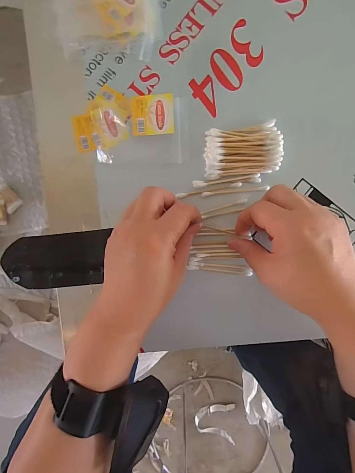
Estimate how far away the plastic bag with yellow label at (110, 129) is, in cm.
27.5
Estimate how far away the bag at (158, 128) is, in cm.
27.1
